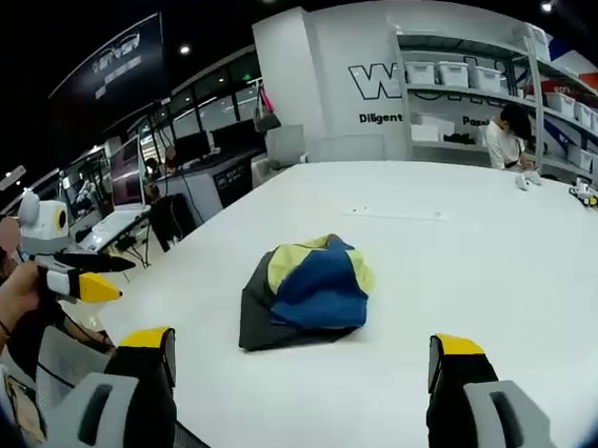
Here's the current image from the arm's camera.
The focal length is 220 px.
The distance from the camera to the point at (353, 88) is 2.237 metres.
The distance between the lens and the point at (196, 125) is 3.782 metres.
In camera coordinates, the point at (362, 155) has a depth of 1.165 metres.
Between the point at (382, 106) and the point at (315, 338), the one that lies farther from the camera is the point at (382, 106).
The depth of the point at (355, 345) is 0.248 metres.
The point at (214, 290) appears at a camera distance of 0.393 metres.
Taking depth into account, the point at (196, 125) and the point at (382, 106) are 3.450 metres apart.
